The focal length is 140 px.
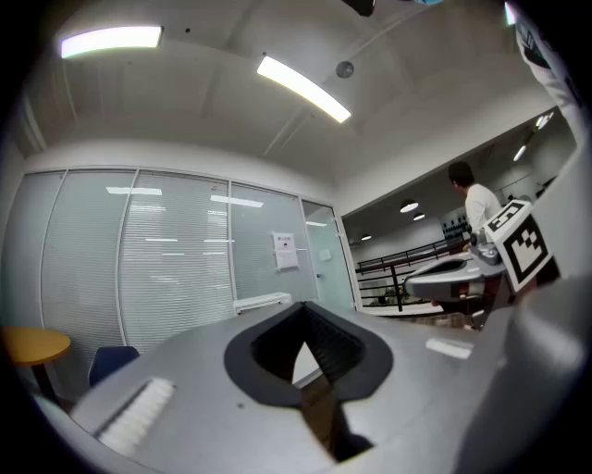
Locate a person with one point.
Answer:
(478,210)

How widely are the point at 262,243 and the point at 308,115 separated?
1.93 m

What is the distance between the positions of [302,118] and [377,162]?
152.9cm

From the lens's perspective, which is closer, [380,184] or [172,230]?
[172,230]

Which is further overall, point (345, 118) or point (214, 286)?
point (345, 118)

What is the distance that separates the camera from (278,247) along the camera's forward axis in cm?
168.1

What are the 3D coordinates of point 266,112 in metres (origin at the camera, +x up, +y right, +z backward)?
(1.923, -0.475, -1.748)

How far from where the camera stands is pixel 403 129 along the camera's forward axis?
166.9cm

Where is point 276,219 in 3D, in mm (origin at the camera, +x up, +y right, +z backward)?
(195, -275, -1808)

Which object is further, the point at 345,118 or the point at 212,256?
the point at 345,118

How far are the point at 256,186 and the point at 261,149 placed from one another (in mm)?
822

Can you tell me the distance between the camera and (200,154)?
138.8cm

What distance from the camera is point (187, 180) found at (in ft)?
4.04

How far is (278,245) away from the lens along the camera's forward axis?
169.4cm

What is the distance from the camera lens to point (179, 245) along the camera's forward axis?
1.04 m

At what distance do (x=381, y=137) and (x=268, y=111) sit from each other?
2045 mm

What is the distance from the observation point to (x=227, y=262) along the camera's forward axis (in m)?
1.27

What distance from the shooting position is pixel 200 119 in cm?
149.1
